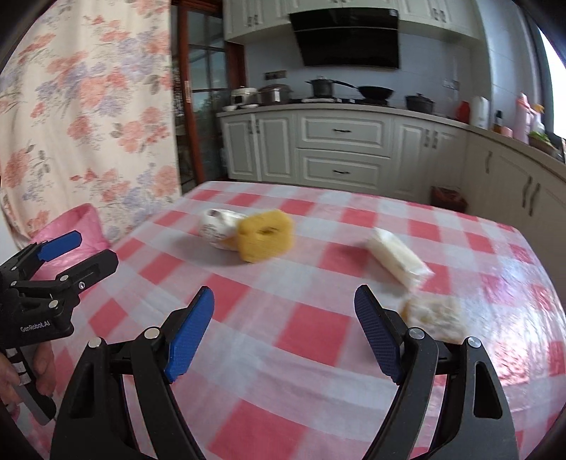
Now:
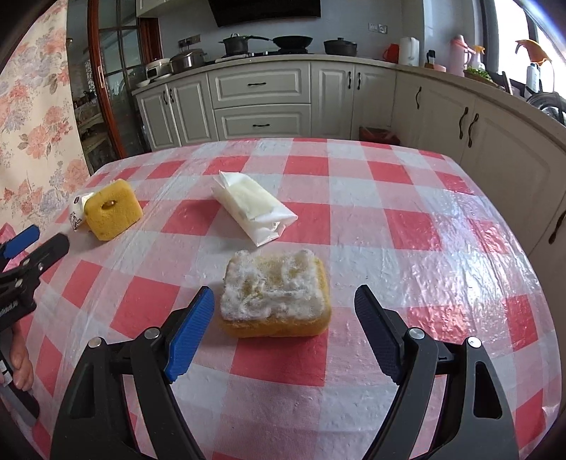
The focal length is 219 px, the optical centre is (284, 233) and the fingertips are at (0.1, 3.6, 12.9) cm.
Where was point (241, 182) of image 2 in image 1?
[391, 239]
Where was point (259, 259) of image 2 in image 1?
[424, 301]
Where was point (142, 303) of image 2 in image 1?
[313, 328]
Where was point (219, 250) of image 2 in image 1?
[381, 292]
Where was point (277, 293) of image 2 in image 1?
[442, 322]
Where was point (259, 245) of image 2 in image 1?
[411, 291]
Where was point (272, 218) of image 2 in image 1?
[423, 273]
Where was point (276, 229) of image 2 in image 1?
[421, 280]
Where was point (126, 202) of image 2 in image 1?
[286, 233]
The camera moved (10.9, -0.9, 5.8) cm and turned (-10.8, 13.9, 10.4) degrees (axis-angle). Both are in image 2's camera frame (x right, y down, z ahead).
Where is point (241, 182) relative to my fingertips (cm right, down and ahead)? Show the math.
Match in image 1: (391, 239)
Lens distortion: too large to triangulate
Depth ≈ 21.3 cm
Right of the camera ≈ -4.3 cm
Down from the camera ≈ -5.2 cm
Offset = (right, down, depth) − fingertips = (-4.3, -5.2, 21.3) − (0.1, 3.6, 12.9) = (-4.4, -8.8, 8.4) cm
Would the fingertips close on that exact spot? no
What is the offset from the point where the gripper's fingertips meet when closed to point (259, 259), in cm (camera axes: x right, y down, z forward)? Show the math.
Match in image 1: (424, 301)
Lens distortion: too large to triangulate
Depth ≈ 13.8 cm
Right of the camera = (x − centre x) × depth / focal length = (259 − 284) × 13.8 / 219 = -1.6 cm
Down from the camera = (y − centre y) × depth / focal length = (259 − 233) × 13.8 / 219 = 1.6 cm
Offset = (right, down, depth) − fingertips = (-1.6, 1.6, 13.8) − (0.1, 3.6, 12.9) = (-1.7, -2.0, 0.9) cm
Would the fingertips close on that exact spot? maybe
